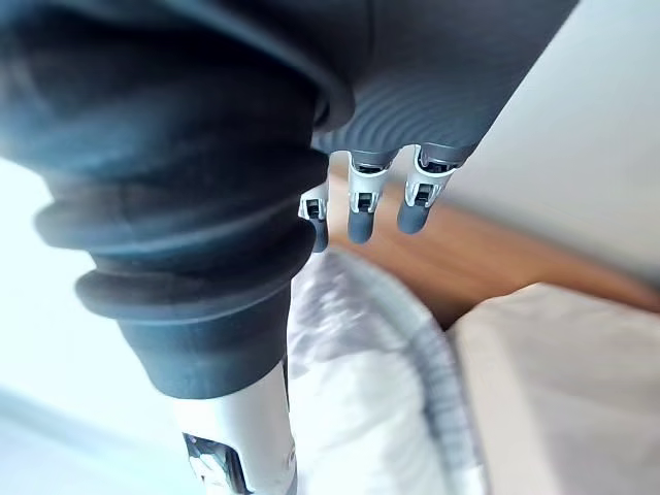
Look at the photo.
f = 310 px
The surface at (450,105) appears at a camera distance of 7.4cm.
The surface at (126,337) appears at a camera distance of 6.6cm.
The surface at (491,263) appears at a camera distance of 43.7cm.
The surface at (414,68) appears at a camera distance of 6.1cm.
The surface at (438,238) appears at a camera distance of 44.0cm.
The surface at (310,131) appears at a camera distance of 5.8cm.
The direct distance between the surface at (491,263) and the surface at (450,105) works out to 42.0cm.
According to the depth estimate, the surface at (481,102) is 7.5cm from the camera.
